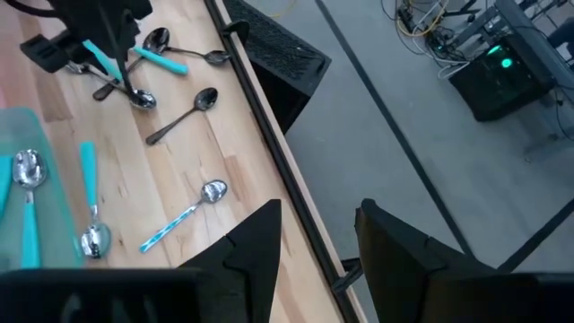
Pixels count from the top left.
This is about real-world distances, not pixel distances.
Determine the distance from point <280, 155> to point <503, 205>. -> 2.14 metres.
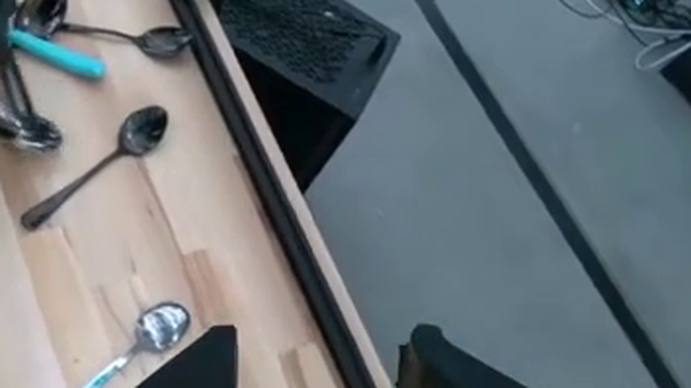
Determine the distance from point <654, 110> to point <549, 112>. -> 0.49 metres.
